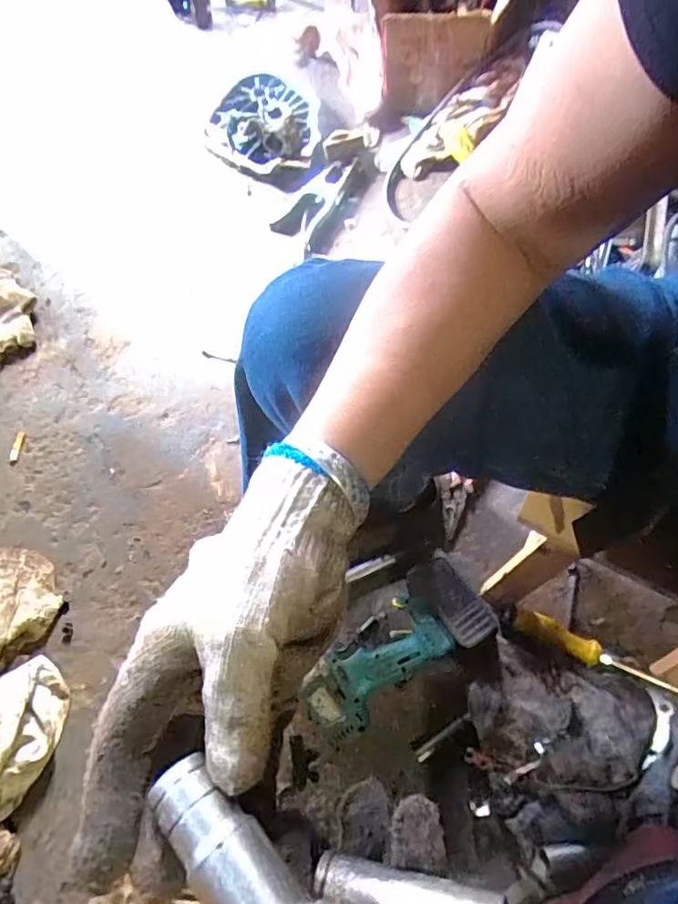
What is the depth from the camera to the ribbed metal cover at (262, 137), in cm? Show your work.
Opposite edges: (214, 107), (313, 163)
True span parallel to the image plane: about 19.4 cm
Span in pixels = sqrt((313 - 214)^2 + (163 - 107)^2) = 114 px
Focal length: about 550 px
Depth = focal length * true span / span in pixels = 550 * 19.4 / 114 = 93.6 cm
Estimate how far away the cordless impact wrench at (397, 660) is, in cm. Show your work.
Opposite edges: (306, 709), (472, 587)
True span parallel to the image plane: about 24.7 cm
Span in pixels = sqrt((472 - 306)^2 + (709 - 587)^2) = 206 px
Depth = focal length * true span / span in pixels = 550 * 24.7 / 206 = 65.9 cm
